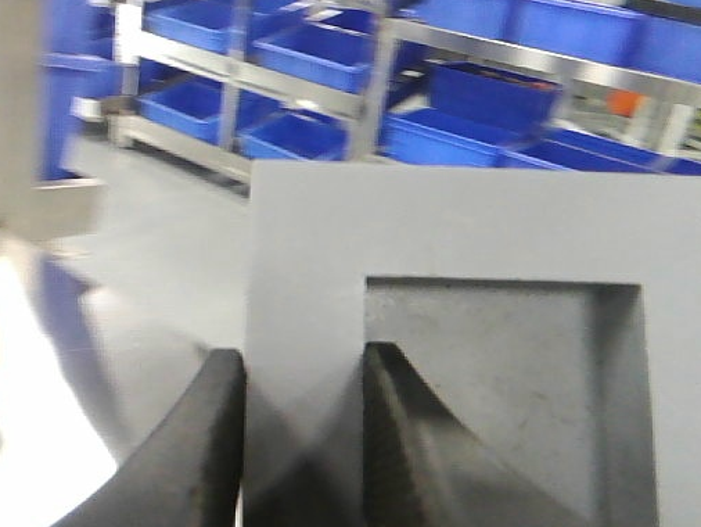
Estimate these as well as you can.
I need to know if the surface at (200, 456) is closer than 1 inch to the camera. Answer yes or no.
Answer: no
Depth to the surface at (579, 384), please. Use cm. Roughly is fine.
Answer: 13 centimeters
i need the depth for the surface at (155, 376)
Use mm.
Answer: 495 millimeters
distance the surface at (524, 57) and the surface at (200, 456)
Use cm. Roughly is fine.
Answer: 224 centimeters
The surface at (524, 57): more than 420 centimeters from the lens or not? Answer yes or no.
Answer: no
